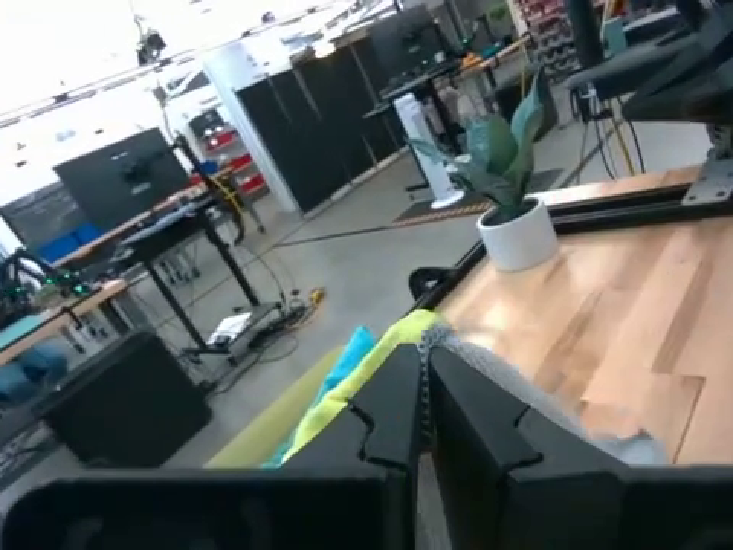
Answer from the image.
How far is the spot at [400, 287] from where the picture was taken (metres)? 2.919 metres.
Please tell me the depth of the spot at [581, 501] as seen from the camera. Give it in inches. 1.6 inches.
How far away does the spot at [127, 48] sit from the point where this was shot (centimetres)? 463.6 centimetres.
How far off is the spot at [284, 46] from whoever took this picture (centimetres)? 527.7 centimetres.
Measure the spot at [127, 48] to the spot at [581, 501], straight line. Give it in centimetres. 553.9 centimetres.
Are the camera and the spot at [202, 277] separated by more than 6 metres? No.
